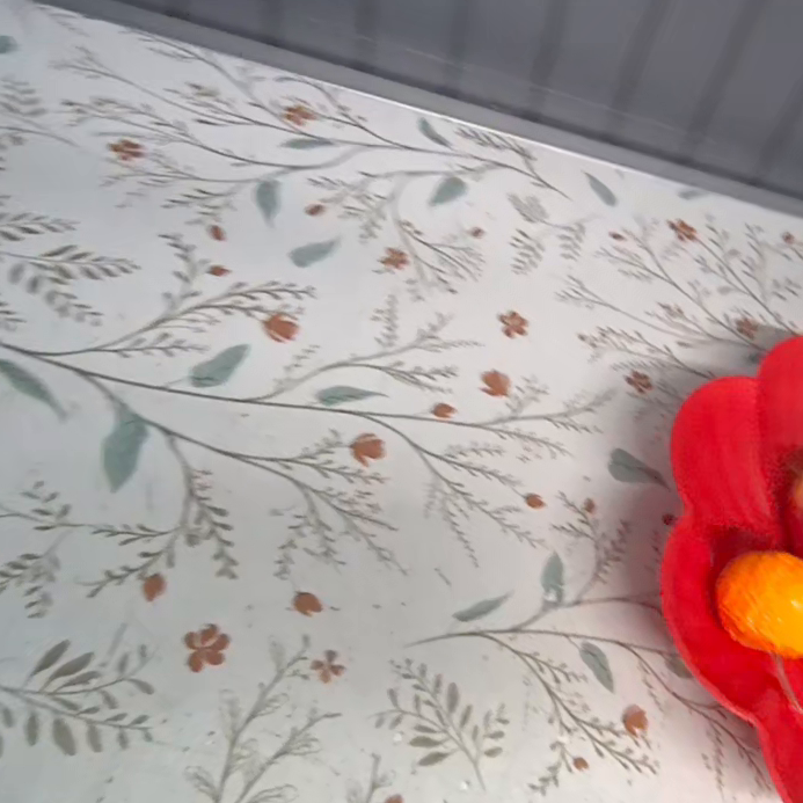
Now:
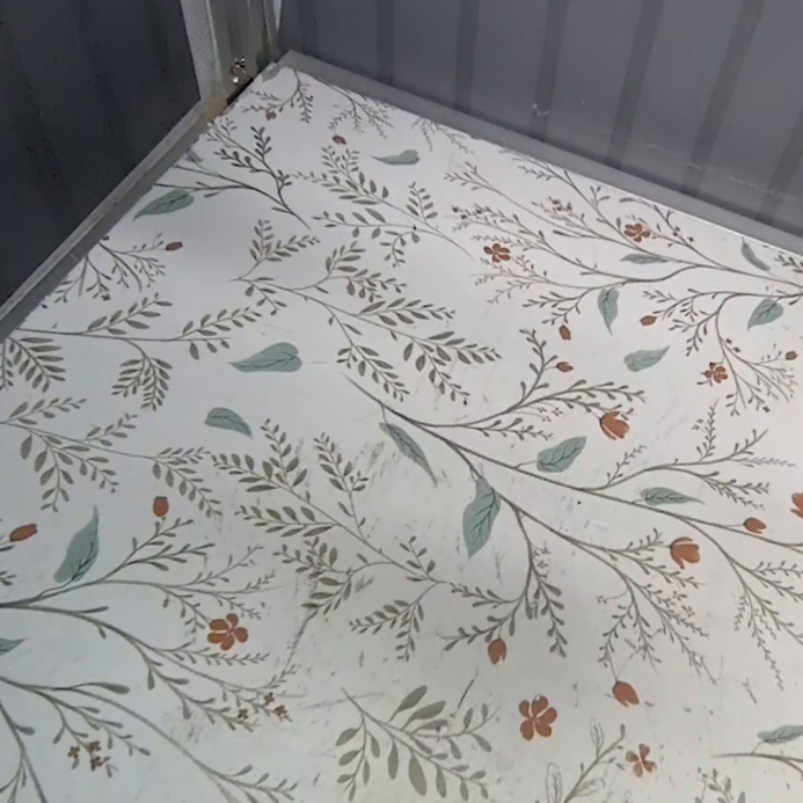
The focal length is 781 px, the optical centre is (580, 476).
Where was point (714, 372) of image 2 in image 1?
[393, 258]
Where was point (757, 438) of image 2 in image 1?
[443, 322]
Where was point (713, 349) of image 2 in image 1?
[391, 234]
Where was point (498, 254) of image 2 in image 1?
[128, 151]
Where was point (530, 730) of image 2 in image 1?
[198, 662]
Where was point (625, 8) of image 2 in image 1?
out of view
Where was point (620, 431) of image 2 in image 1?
[288, 333]
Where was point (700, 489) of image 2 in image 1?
[382, 382]
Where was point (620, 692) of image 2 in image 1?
[301, 603]
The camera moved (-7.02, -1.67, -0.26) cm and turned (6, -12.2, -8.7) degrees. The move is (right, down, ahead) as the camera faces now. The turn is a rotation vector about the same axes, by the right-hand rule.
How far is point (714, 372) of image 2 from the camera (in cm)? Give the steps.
In image 1: (393, 258)
Lens distortion: small, but non-square pixels can throw off triangulation
Depth ~ 44.1 cm
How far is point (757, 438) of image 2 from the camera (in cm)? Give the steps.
In image 1: (443, 322)
Lens distortion: small, but non-square pixels can throw off triangulation
Depth ~ 42.1 cm
